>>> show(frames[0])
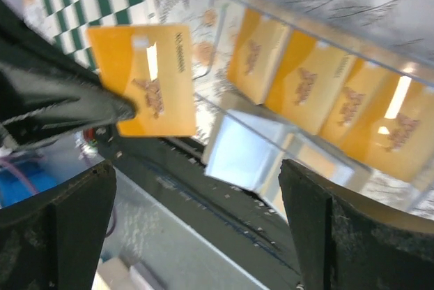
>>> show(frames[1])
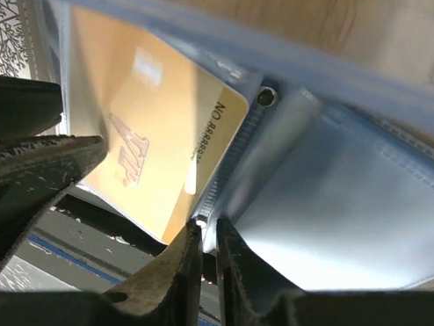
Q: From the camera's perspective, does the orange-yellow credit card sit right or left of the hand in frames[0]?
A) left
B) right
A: A
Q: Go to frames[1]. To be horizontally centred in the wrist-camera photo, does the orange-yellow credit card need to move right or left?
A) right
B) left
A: A
